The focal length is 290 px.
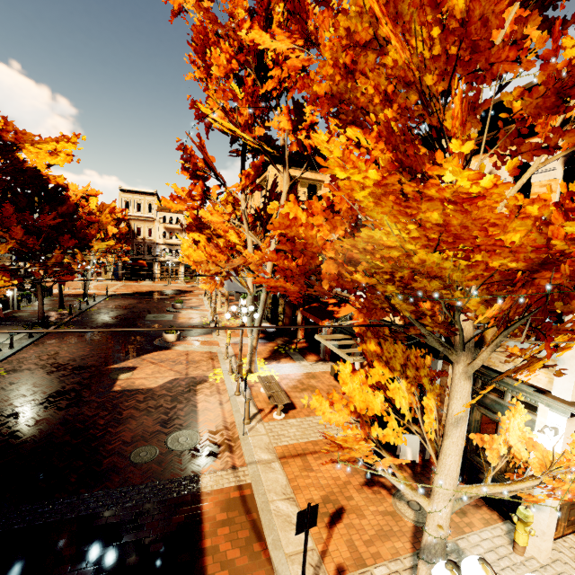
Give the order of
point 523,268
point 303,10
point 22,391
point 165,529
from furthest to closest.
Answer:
point 22,391 > point 165,529 > point 303,10 > point 523,268

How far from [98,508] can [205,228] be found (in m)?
11.1

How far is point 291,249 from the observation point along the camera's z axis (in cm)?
355

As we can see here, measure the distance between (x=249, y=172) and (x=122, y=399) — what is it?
389 inches

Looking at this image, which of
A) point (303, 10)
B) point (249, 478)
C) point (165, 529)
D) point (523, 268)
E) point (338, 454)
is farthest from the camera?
point (249, 478)

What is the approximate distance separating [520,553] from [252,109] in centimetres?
1411

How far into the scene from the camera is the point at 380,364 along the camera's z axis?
14.8 feet

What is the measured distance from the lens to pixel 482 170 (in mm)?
2008

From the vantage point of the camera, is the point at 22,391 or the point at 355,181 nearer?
the point at 355,181

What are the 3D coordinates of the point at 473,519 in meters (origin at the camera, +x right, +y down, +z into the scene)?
(4.33, 5.40, 6.68)

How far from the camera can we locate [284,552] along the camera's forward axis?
5613mm

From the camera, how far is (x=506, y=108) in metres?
6.79

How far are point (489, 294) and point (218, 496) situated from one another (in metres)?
7.42

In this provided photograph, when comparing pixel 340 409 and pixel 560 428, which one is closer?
pixel 340 409

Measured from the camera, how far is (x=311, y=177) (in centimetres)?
2484

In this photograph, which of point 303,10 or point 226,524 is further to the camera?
point 226,524

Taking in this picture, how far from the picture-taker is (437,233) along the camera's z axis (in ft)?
7.83

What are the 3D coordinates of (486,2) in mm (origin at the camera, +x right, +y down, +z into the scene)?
(1436, -2058, 2074)

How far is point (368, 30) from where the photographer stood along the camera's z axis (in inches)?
120

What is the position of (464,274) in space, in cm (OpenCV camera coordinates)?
(172, -13, 279)

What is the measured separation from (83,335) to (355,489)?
1822 cm

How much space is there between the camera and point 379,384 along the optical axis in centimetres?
550

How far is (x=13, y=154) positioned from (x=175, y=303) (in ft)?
57.6
